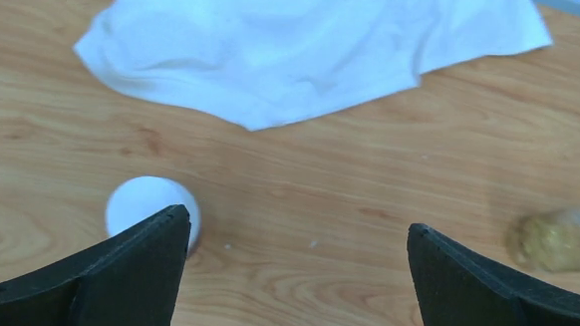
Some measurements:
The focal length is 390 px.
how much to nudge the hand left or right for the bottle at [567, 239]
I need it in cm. 19.5 cm to the right
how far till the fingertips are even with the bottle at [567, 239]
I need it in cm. about 6.9 cm
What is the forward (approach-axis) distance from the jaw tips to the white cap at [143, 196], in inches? about 1.4 in
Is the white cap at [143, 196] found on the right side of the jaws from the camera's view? no
